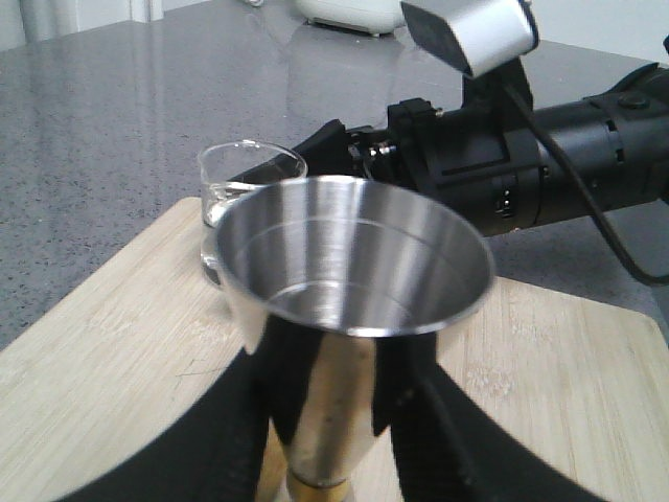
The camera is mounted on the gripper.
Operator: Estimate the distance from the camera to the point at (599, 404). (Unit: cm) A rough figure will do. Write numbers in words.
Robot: Twenty-two centimetres
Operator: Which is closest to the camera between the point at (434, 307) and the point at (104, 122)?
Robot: The point at (434, 307)
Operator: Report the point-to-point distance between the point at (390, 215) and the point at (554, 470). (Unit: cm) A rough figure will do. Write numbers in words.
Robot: Five centimetres
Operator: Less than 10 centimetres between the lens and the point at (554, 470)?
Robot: Yes
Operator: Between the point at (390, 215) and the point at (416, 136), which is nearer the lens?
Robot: The point at (390, 215)
